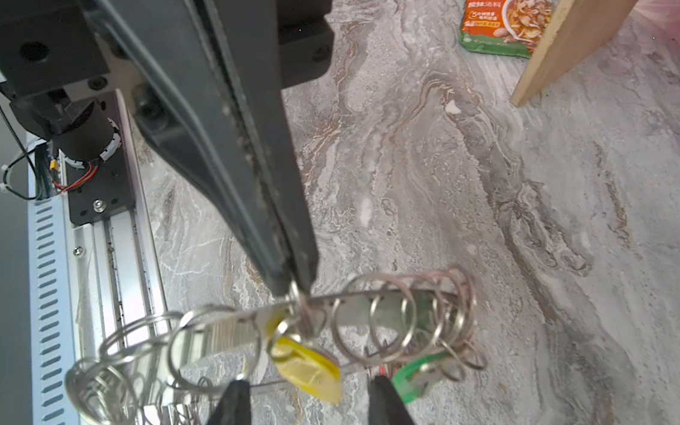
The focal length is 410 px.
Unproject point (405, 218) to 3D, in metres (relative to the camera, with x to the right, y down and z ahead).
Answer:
(0.069, 0.004, 0.452)

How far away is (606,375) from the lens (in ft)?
1.286

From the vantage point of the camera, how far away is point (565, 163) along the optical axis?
0.485 m

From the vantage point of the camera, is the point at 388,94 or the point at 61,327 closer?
the point at 61,327

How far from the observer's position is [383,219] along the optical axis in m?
0.452

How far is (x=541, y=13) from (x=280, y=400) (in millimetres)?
572

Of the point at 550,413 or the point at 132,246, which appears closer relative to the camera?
the point at 550,413

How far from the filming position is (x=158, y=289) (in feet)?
1.358

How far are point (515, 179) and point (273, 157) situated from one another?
45.0 cm

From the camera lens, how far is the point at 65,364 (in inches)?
14.98

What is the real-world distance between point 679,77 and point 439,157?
335 millimetres

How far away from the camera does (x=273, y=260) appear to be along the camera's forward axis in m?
0.075

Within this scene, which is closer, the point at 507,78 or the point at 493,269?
the point at 493,269

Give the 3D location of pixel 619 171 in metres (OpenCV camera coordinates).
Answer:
(0.310, -0.046, 0.480)

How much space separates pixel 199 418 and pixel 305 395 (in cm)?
9.4

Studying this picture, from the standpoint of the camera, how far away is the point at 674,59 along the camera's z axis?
555 millimetres

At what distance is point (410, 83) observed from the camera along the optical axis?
1.757ft

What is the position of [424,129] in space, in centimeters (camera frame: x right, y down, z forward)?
(10.3, -9.8, 50.3)

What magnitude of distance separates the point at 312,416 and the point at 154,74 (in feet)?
1.149

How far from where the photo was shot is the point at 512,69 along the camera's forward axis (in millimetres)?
546

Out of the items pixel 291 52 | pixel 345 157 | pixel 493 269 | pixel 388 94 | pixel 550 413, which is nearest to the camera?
pixel 291 52

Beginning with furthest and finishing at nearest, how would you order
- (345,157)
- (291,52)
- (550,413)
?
(345,157), (550,413), (291,52)

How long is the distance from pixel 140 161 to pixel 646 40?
2.259 ft
